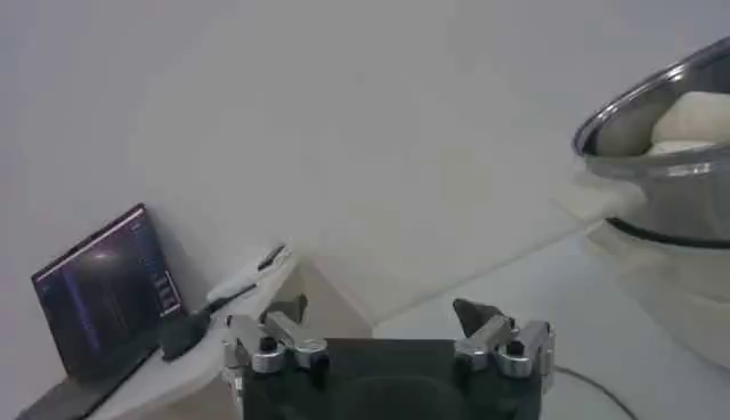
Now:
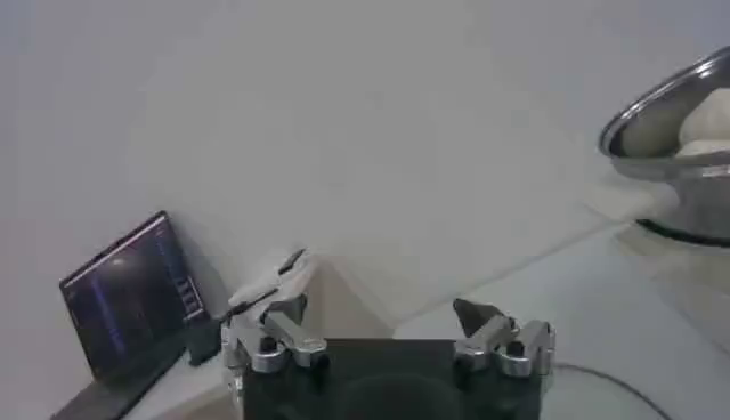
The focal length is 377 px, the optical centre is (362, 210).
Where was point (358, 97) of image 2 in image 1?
[341, 92]
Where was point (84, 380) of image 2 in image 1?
[57, 377]
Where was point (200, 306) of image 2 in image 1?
[177, 301]
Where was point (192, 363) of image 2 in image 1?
[165, 358]
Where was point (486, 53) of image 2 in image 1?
[469, 51]
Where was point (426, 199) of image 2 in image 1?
[407, 196]
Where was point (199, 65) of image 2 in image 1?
[179, 56]
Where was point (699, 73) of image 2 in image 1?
[672, 76]
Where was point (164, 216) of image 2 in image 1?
[142, 208]
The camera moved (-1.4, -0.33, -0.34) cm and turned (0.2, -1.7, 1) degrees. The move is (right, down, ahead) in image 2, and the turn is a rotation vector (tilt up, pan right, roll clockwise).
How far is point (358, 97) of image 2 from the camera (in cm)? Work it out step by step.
Match in image 1: (341, 92)
Lens distortion: small
Corrected for the turn = (341, 92) rotated by (-0.2, 1.7, -1) degrees = (350, 94)
Disparity in x = 350 - 358 = -8 px, too small to triangulate
Estimated depth ≈ 65.1 cm
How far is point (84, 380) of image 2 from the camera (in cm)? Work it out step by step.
Match in image 1: (57, 377)
Lens distortion: small
Corrected for the turn = (57, 377) rotated by (-0.2, 1.7, -1) degrees = (78, 380)
Disparity in x = 78 - 84 = -6 px, too small to triangulate
Estimated depth ≈ 96.0 cm
